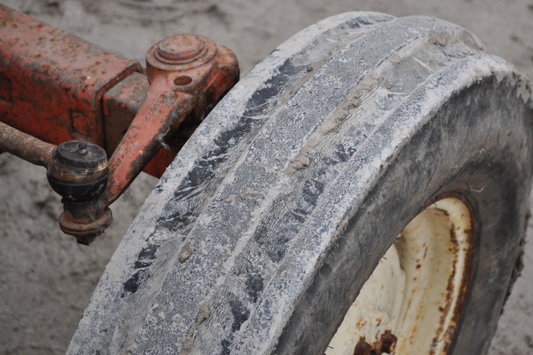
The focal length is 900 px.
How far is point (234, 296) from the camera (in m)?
0.712
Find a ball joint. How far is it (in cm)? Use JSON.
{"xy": [81, 188], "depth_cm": 76.8}
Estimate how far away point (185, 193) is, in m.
0.759
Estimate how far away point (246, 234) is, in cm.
72.8
